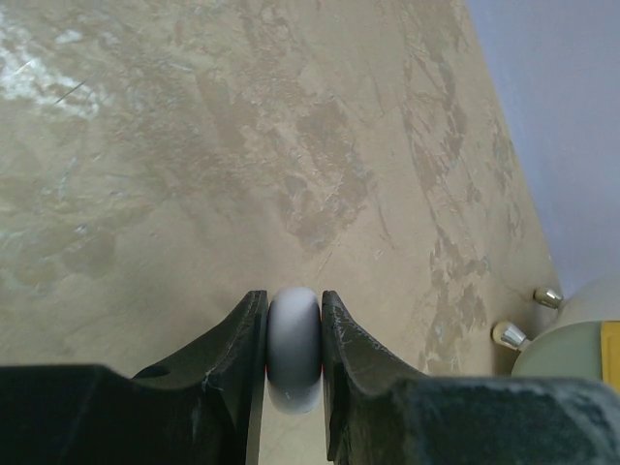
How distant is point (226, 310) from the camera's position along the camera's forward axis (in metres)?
0.18

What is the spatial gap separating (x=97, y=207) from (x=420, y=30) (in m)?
0.27

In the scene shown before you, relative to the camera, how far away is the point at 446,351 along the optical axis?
32.1cm

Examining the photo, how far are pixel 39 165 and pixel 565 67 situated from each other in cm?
44.1

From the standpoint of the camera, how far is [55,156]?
0.451 ft

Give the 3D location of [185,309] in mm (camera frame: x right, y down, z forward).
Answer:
(-59, 33, 170)

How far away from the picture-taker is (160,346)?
163mm

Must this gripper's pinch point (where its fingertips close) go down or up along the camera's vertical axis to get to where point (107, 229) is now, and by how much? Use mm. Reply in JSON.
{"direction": "up", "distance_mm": 28}

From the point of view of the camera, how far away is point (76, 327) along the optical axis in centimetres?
14.2

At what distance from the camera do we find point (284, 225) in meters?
0.21

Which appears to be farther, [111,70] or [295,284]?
[295,284]

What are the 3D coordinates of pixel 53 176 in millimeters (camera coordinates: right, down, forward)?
(-96, -22, 137)

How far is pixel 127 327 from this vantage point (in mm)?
154

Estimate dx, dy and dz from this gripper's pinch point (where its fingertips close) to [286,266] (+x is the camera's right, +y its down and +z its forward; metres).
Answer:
(-0.008, -0.008, 0.060)

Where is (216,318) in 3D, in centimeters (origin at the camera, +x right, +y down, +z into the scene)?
(-4.7, 3.9, 18.0)

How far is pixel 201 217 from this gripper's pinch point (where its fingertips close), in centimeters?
6.2

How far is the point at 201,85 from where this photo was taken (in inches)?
6.90

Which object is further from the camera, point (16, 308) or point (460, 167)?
point (460, 167)

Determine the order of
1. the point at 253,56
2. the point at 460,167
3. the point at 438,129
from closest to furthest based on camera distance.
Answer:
1. the point at 253,56
2. the point at 438,129
3. the point at 460,167

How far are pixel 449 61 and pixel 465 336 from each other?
0.25 metres

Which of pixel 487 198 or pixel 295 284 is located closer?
pixel 295 284

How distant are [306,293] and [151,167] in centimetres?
8.7

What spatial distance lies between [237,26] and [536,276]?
1.473 ft

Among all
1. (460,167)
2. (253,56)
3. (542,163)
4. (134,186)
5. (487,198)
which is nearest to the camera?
(134,186)

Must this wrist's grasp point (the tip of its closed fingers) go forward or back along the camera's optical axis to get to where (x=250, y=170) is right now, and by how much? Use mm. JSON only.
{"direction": "forward", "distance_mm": 45}

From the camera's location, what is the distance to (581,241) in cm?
48.7

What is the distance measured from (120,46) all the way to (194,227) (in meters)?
0.08
